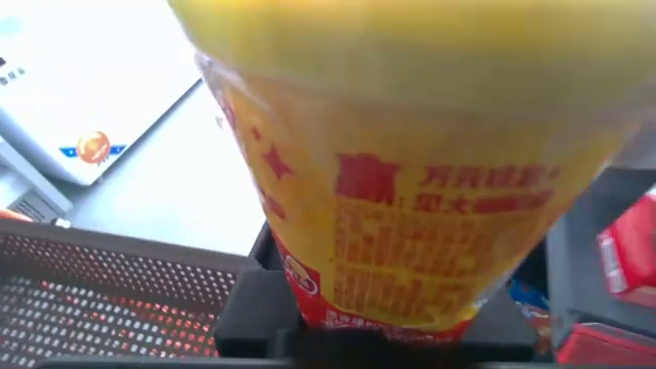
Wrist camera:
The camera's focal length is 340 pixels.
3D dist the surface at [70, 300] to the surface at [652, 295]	50.5 centimeters
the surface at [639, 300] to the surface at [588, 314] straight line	3.0 centimeters
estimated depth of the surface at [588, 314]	20.5 centimeters
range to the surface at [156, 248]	31.8 centimeters
